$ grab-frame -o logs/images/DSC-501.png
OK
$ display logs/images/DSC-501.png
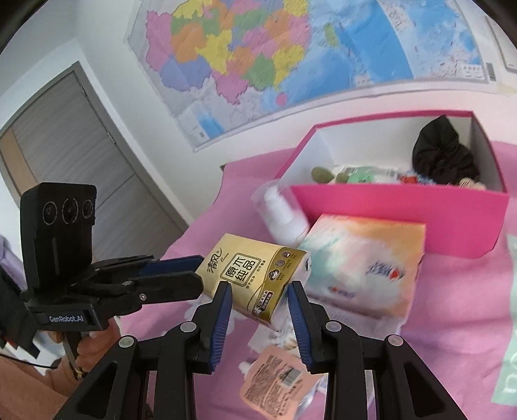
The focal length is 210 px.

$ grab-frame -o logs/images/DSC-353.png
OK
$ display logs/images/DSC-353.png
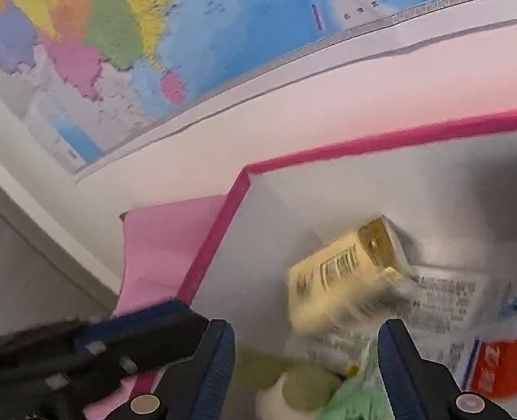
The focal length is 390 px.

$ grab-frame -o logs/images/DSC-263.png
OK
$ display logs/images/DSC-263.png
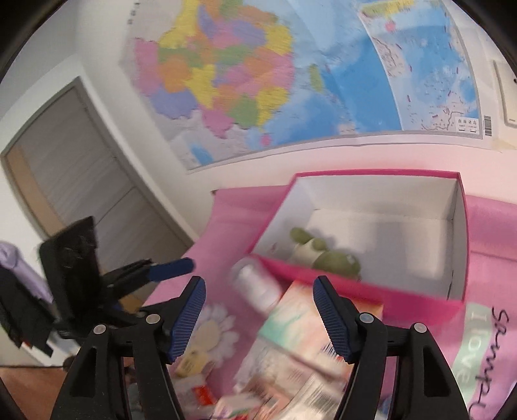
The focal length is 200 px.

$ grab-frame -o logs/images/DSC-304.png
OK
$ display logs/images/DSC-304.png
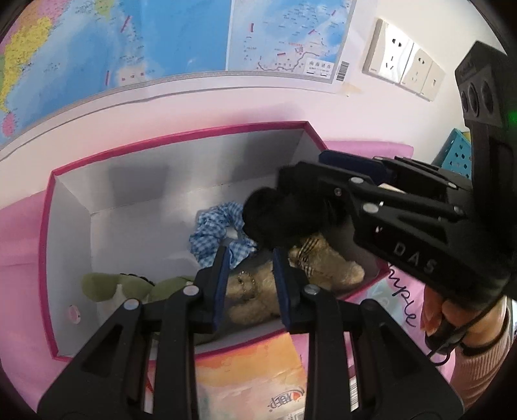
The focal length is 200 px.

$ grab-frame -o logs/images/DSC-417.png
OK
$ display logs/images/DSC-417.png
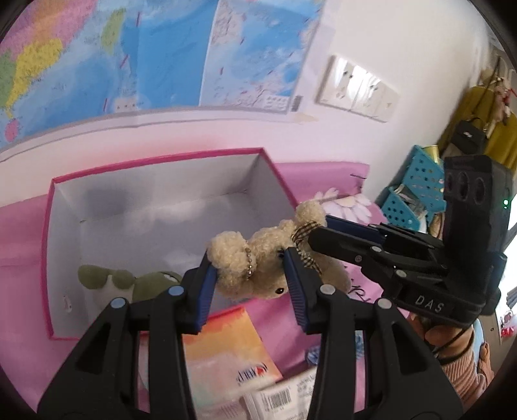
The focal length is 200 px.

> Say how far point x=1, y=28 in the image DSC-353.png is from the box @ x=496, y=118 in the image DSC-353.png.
~553 mm
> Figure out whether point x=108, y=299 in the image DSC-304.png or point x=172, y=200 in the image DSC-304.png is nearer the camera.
point x=108, y=299 in the image DSC-304.png
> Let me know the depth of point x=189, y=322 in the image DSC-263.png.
Its depth is about 81 mm.
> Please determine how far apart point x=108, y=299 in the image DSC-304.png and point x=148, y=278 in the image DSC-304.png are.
Around 57 mm.
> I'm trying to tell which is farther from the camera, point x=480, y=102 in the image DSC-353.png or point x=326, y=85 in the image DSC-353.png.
The farther one is point x=326, y=85 in the image DSC-353.png.
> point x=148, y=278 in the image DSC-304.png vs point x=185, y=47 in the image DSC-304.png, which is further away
Point x=148, y=278 in the image DSC-304.png is more distant.
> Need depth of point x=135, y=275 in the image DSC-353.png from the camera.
It's 522 mm away.
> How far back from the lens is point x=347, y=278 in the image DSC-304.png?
124 mm.
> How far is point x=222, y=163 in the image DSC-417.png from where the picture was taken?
Around 244 mm.
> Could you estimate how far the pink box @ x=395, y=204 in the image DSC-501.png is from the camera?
It's 166 mm away.
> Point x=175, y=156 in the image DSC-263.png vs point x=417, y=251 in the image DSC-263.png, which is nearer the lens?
Point x=417, y=251 in the image DSC-263.png is nearer the lens.
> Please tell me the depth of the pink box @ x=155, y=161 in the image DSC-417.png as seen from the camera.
It's 202 mm away.
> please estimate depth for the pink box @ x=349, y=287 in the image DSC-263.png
Somewhere near 189 mm.
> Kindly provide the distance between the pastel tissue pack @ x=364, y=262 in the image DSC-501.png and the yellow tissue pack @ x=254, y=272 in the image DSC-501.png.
Estimated: 96 mm.
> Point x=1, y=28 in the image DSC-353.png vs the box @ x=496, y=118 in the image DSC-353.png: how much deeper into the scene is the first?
Around 263 mm deeper.
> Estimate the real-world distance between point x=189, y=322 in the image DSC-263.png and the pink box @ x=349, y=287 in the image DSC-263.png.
Just about 169 mm.
